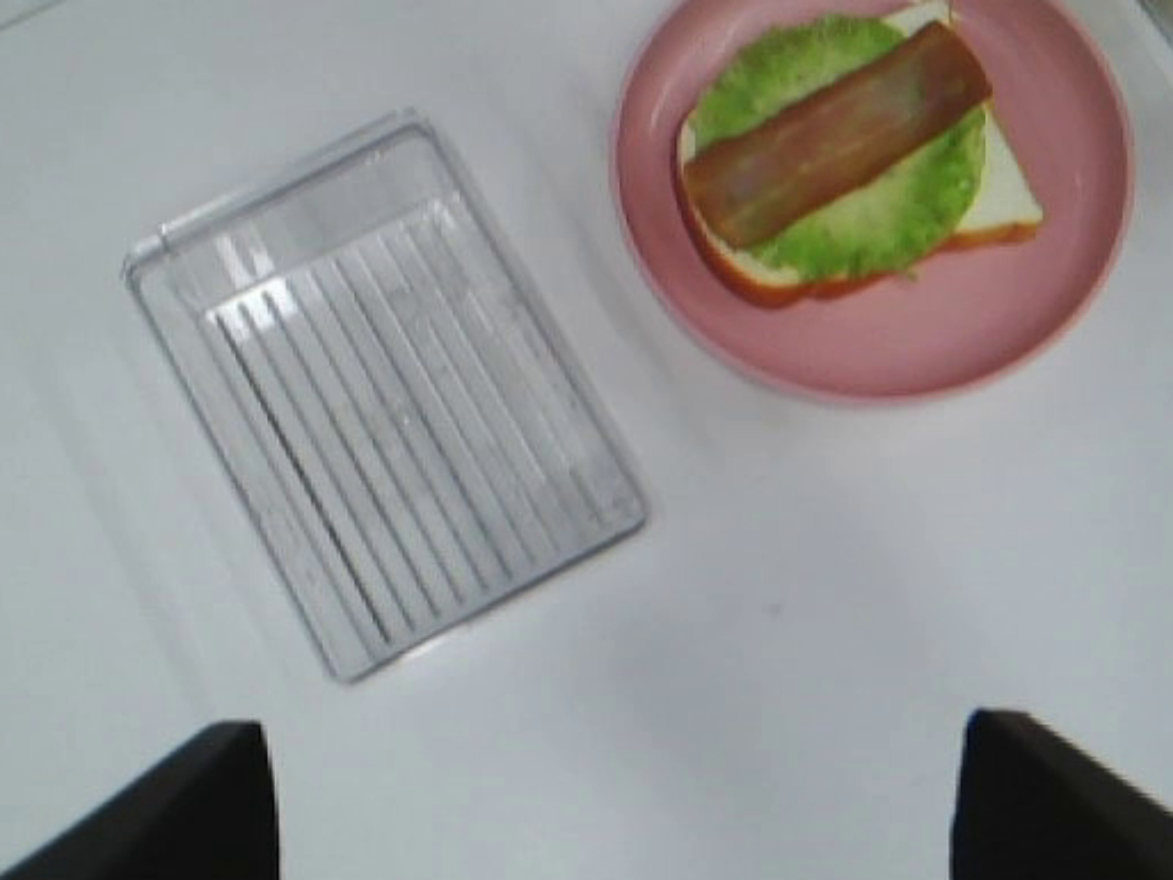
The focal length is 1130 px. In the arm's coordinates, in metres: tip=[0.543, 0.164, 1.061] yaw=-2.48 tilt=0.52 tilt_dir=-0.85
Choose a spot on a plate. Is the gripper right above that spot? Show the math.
Plate: at (972, 314)
Going straight down, the gripper lands at: (618, 709)
Error right in the image ≈ 0.145 m
Error up in the image ≈ 0.162 m
Image right, in the arm's axes = (cos(yaw), sin(yaw)) = (cos(-2.48), sin(-2.48)) = (-0.789, -0.614)
Image up, in the arm's axes = (-sin(yaw), cos(yaw)) = (0.614, -0.789)
Move = error right · image right + error up · image up = 0.145 · (-0.789, -0.614) + 0.162 · (0.614, -0.789) = (-0.015, -0.217) m
Goal = tip + move = (0.543, 0.164) + (-0.015, -0.217) = (0.528, -0.053) m
Distance to move = √((-0.015)² + (-0.217)²) = 0.218 m
Lined up (within 0.02 m)? 0.218 ≥ 0.02, so no
